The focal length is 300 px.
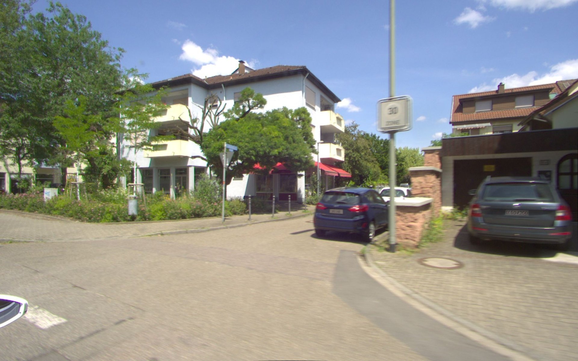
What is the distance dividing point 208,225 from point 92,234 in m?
3.58

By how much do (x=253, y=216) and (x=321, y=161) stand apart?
1327 centimetres

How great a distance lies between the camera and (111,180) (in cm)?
2198

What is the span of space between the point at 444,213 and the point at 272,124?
32.7ft

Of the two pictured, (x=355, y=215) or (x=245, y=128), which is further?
(x=245, y=128)

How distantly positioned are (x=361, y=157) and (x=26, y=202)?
25304 millimetres

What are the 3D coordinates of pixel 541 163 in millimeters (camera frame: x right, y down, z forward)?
(7929, -670, 9291)

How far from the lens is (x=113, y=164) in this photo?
2099 centimetres

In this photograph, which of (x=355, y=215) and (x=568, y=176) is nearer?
(x=355, y=215)

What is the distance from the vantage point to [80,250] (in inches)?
280

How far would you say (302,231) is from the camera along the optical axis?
9854mm

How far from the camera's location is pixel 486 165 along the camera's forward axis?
10.3 meters

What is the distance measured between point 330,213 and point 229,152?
7.08 metres

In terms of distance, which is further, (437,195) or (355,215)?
(437,195)

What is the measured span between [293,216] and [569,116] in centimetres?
1217

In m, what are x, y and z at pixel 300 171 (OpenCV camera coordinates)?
(0.71, -0.86, 18.40)

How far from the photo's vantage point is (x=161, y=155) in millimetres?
24588

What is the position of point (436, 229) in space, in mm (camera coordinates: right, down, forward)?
(4277, 1207, 8570)

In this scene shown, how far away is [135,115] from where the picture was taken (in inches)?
505

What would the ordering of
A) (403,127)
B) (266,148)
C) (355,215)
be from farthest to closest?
(266,148) > (355,215) > (403,127)

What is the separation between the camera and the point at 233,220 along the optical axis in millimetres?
12568

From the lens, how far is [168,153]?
2431 cm

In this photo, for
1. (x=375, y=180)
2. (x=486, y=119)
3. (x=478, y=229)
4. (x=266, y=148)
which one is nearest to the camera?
(x=478, y=229)
